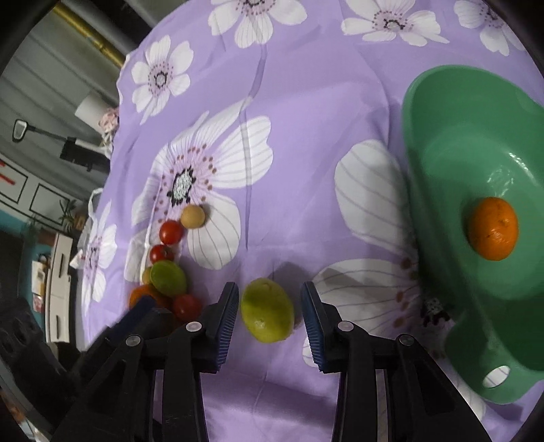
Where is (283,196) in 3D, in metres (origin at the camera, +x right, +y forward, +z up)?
(0.010, 0.177, 0.032)

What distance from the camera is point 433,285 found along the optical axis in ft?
0.30

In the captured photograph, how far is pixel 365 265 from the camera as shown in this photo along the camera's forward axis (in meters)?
0.12

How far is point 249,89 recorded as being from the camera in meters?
0.25

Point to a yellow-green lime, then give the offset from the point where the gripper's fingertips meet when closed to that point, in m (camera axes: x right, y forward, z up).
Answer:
(267,310), offset (-0.004, -0.008, -0.010)

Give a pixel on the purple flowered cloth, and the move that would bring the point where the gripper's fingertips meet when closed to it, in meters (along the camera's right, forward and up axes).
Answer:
[299, 102], offset (0.027, 0.050, 0.167)

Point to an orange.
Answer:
(492, 228)

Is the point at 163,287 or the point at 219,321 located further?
the point at 163,287

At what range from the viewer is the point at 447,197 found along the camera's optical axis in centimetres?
11.3

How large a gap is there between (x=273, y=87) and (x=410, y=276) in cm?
26.8

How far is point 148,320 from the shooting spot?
97 mm

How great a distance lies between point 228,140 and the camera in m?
0.21

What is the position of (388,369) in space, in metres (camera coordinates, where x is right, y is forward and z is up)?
(0.046, 0.061, -0.054)

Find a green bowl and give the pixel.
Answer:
(442,112)

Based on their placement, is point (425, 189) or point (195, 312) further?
point (195, 312)

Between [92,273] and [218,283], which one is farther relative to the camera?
[92,273]

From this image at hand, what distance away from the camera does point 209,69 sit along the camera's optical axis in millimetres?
356

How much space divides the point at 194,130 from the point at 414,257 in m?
0.27

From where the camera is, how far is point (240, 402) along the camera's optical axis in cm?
11.1

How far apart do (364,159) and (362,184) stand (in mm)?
19

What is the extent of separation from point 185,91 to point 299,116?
0.38 meters
